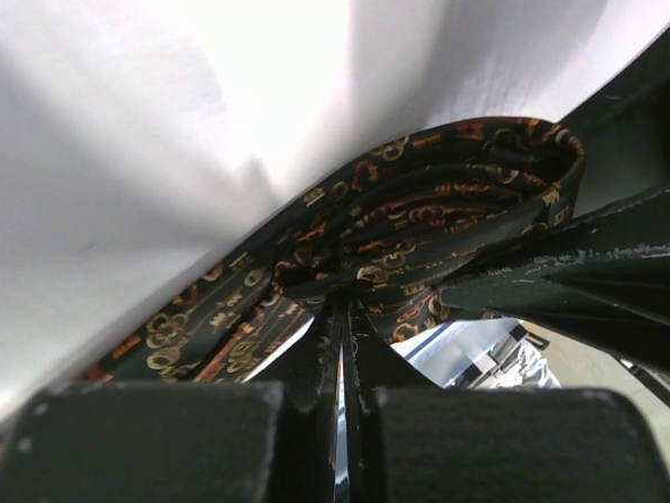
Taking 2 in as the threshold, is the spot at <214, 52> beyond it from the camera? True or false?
true
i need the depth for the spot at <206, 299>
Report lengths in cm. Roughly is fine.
Looks like 13 cm.
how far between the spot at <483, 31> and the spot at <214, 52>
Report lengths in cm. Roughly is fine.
Close to 8 cm.
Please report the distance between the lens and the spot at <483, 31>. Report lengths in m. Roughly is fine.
It's about 0.13 m away.
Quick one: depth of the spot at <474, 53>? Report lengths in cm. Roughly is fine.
That's 13 cm.
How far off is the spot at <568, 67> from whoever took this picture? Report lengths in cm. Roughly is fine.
The depth is 18 cm.
